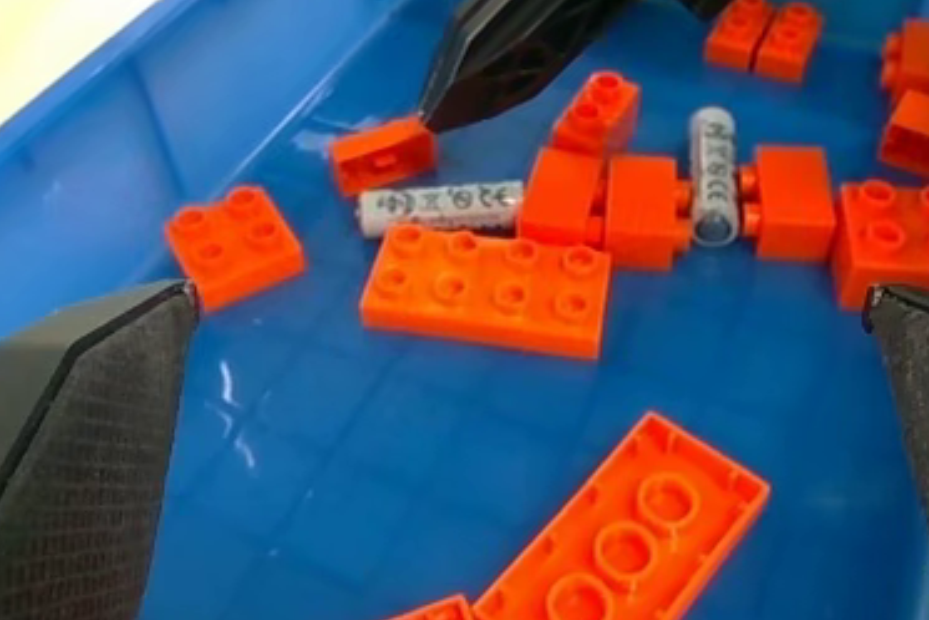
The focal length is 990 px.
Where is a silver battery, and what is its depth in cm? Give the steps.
Location: (462, 205)
Opposite edges: (357, 214), (518, 204)
Apparent span = √((518 - 357)² + (214 - 204)²) = 161 px
Real span ≈ 4.3 cm
Depth = focal length × real span / apparent span = 990 × 4.3 / 161 = 26.4 cm
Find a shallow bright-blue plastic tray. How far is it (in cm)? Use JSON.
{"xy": [362, 474], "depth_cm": 22.0}
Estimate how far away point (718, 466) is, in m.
0.200
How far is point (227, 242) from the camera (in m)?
0.261
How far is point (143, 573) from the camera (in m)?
0.087
